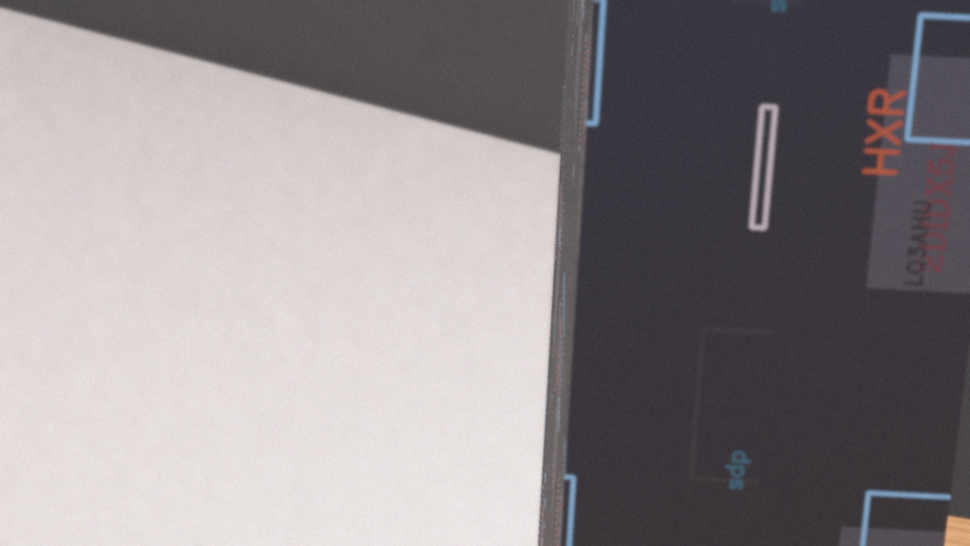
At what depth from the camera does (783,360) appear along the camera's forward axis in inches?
13.39

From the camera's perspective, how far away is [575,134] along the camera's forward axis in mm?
390

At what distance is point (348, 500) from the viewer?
256.4 cm

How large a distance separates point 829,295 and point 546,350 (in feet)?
8.607

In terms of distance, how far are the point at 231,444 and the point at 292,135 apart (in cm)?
107.4

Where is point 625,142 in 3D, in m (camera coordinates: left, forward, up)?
(-0.018, 0.330, 0.017)

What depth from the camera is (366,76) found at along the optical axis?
150.64 inches

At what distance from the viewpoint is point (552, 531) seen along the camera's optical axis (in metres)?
0.407

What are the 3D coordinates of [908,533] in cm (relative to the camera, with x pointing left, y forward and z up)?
(-5.9, 34.9, -3.6)

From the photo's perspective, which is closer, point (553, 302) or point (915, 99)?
point (915, 99)

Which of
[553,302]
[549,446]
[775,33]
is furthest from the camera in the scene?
[553,302]

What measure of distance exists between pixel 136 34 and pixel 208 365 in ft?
4.383

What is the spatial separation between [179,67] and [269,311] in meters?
1.036

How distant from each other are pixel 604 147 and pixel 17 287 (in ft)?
9.197

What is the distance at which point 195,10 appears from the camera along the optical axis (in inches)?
157.37

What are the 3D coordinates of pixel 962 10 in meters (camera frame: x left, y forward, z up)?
(-0.061, 0.322, 0.034)

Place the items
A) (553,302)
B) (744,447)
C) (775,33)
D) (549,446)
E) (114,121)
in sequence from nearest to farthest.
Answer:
(775,33) → (744,447) → (549,446) → (553,302) → (114,121)

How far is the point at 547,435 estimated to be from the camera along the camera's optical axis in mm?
505

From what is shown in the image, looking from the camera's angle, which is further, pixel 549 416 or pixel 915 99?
pixel 549 416

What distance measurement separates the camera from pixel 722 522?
1.145 ft

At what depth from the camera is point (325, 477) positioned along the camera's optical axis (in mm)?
2613

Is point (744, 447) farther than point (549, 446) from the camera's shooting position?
No
